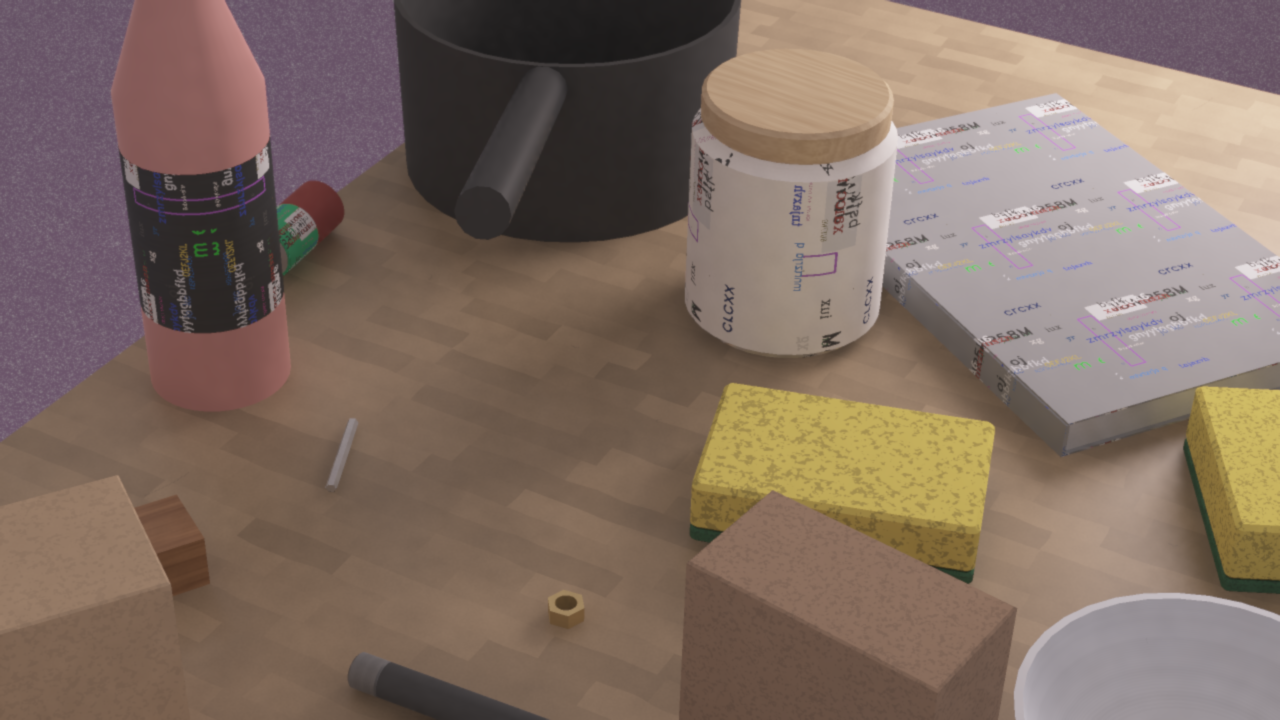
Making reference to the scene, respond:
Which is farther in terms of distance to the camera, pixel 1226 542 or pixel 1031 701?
pixel 1226 542

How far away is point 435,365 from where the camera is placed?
2.922ft

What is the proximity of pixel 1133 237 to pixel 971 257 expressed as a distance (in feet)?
0.27

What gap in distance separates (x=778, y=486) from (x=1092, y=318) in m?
0.20

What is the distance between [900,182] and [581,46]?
0.20 meters

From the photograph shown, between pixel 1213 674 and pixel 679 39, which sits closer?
pixel 1213 674

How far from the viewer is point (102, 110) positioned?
2.80 m

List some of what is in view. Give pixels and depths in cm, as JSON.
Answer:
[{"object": "battery", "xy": [307, 220], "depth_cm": 94.7}, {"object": "jar", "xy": [789, 202], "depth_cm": 84.9}]

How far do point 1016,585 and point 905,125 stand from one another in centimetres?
37.0

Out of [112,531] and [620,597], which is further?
[620,597]

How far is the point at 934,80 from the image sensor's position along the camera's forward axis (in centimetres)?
112.7

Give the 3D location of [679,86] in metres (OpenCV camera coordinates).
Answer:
(0.018, -0.128, 0.949)

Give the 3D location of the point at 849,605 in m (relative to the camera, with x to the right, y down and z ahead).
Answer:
(0.065, 0.076, 0.632)

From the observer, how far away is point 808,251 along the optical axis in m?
0.86

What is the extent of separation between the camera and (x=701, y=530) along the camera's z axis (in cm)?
79.3

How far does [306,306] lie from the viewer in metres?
0.93

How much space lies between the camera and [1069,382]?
33.93 inches

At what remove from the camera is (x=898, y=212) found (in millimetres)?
974
